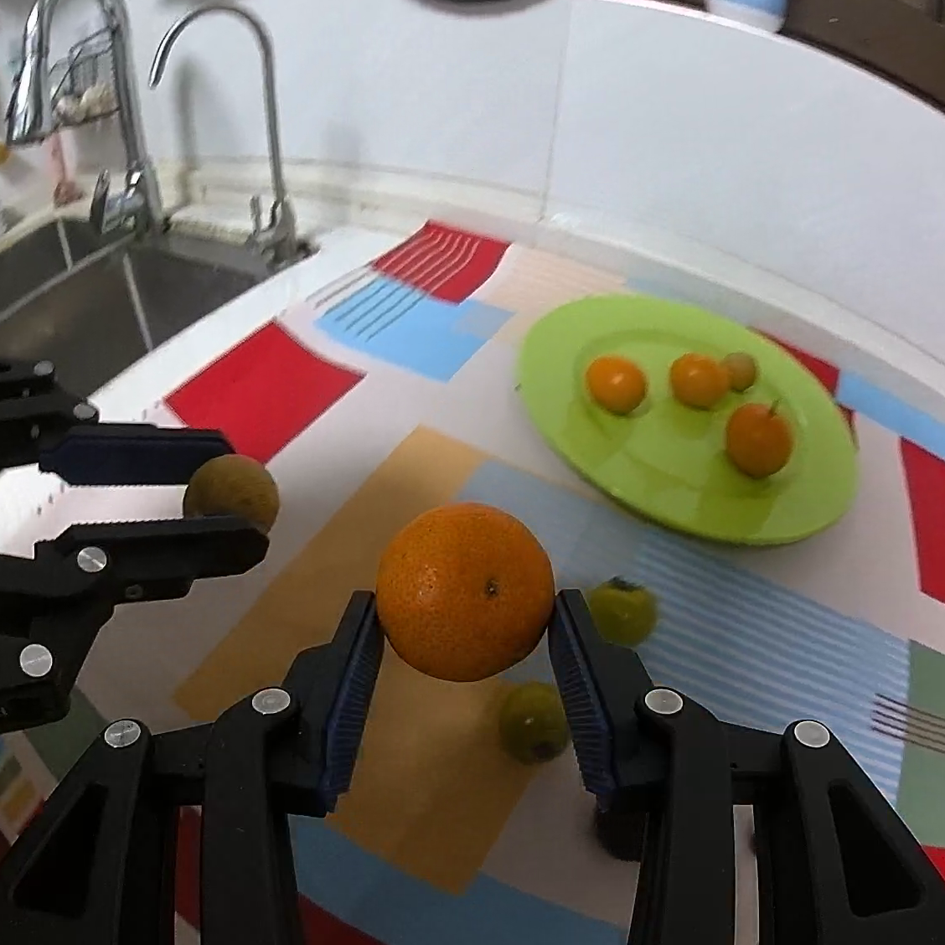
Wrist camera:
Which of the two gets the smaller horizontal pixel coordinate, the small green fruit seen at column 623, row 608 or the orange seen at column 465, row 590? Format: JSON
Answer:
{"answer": "the orange"}
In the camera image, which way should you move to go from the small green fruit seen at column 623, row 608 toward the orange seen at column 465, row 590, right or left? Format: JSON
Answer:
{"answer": "left"}
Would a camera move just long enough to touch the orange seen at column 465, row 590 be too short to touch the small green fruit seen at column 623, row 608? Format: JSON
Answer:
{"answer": "yes"}
